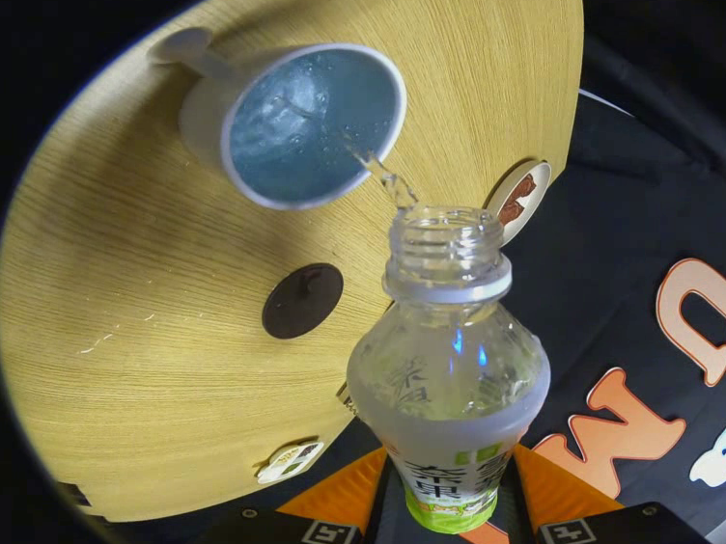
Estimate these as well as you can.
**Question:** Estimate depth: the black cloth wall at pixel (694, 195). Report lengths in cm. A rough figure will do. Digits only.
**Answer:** 48

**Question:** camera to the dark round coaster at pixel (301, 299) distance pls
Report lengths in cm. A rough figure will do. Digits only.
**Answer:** 32

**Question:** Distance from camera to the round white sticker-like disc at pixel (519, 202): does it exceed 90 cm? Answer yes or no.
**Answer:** No.

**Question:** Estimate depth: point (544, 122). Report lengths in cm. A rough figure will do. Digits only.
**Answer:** 42

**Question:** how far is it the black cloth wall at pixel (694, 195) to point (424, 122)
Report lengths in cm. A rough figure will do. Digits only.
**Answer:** 85

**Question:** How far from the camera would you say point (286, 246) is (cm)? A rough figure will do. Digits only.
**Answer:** 26

